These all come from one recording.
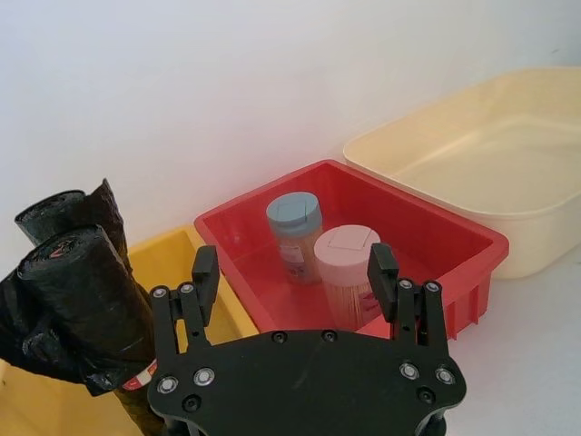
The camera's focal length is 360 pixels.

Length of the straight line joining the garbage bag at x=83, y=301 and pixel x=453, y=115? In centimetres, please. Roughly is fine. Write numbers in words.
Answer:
Fifty-five centimetres.
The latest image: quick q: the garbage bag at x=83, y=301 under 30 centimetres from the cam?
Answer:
Yes.
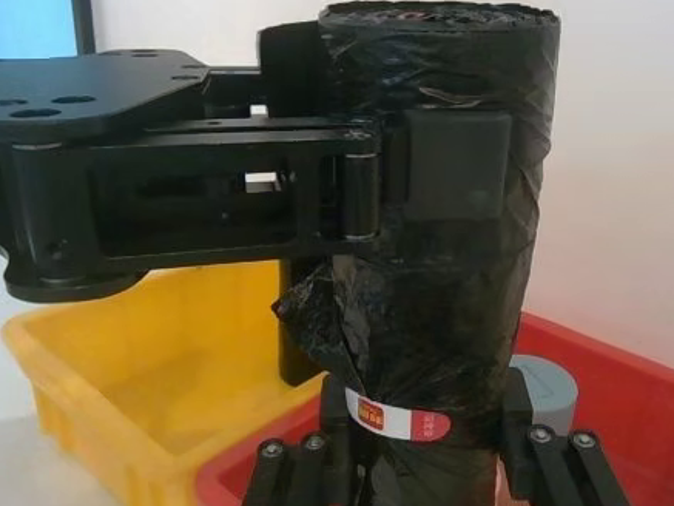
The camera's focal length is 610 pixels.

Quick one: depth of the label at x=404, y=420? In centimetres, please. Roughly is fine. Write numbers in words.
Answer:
Fourteen centimetres.
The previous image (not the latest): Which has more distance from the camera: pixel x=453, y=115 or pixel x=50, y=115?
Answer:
Pixel x=453, y=115.
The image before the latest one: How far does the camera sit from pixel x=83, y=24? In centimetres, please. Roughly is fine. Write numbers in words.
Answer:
Thirty-three centimetres.
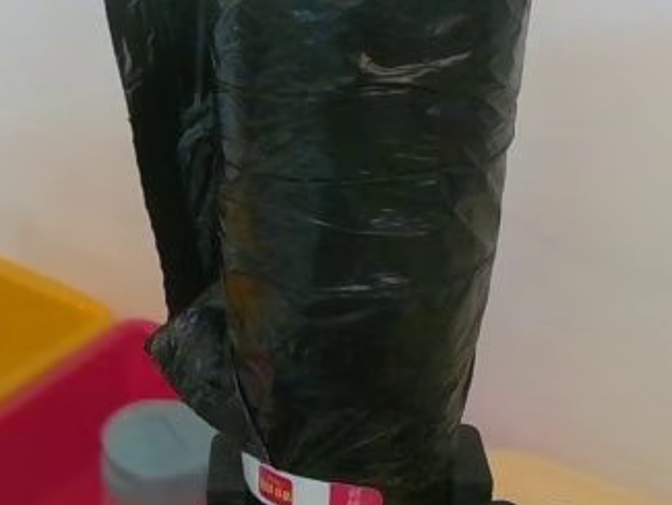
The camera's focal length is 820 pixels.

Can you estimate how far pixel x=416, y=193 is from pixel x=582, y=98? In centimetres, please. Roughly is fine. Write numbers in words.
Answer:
Twenty-eight centimetres.
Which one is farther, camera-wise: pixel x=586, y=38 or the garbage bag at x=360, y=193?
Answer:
Pixel x=586, y=38.
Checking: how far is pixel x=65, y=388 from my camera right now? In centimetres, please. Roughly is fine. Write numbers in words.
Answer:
Forty-two centimetres.
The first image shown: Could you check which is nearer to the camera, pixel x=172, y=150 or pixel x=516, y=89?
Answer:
Pixel x=172, y=150.
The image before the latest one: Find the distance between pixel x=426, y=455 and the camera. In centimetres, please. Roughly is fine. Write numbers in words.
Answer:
Fifteen centimetres.
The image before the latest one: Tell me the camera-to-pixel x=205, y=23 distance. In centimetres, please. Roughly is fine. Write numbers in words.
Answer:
Sixty-five centimetres.
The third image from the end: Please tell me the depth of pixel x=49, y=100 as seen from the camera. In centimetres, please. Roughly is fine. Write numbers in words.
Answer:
Thirty-four centimetres.
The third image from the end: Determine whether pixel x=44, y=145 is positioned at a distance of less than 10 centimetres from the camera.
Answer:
No.
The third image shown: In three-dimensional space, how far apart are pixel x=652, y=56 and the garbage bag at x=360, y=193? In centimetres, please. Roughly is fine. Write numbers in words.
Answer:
Twenty-eight centimetres.
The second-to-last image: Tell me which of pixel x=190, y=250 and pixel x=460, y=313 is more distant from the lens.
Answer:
Pixel x=460, y=313.
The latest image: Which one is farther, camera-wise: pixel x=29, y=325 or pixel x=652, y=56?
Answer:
Pixel x=29, y=325.
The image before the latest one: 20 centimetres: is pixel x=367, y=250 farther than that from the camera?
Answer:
No.
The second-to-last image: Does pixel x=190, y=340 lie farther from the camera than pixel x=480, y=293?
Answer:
Yes.
